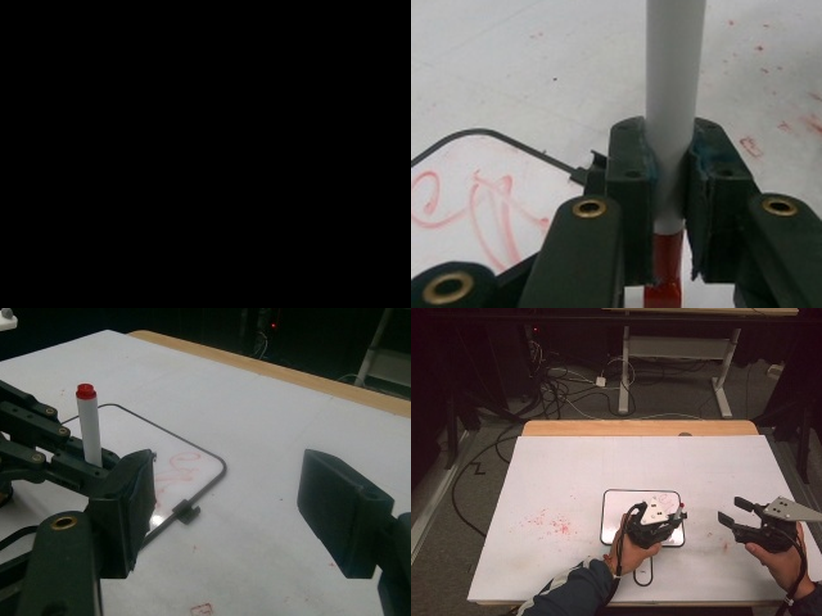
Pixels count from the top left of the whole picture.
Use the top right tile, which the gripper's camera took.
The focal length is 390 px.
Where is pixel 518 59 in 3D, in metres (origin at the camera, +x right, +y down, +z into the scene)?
(-0.061, -0.059, 0.252)

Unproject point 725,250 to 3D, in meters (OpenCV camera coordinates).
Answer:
(0.020, 0.017, 0.068)

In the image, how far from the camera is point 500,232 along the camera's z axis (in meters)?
0.153

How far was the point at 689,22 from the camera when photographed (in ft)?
0.217

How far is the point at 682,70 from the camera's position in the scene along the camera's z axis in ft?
0.232

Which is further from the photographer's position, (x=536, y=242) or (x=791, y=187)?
(x=791, y=187)

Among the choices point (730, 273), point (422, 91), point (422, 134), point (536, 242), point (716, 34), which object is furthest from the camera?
point (716, 34)

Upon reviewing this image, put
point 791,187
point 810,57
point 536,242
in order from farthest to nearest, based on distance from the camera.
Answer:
point 810,57
point 791,187
point 536,242

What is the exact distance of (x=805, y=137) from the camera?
19.8cm

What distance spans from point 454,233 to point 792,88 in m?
0.201

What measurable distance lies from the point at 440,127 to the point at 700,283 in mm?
150

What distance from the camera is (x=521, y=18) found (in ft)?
0.965

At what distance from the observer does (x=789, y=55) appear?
0.260 metres

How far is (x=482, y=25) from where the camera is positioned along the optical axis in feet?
0.932

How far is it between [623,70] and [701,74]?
1.92 inches

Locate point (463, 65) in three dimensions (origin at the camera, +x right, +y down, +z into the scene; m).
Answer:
(-0.093, -0.054, 0.246)

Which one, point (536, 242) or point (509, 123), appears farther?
point (509, 123)

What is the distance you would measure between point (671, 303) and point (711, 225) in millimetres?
46

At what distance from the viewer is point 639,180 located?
7.0 centimetres

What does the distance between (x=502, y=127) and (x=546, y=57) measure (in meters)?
0.070

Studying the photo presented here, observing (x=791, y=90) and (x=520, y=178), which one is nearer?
(x=520, y=178)

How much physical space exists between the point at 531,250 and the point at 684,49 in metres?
0.105

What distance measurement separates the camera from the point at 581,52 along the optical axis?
25.9cm
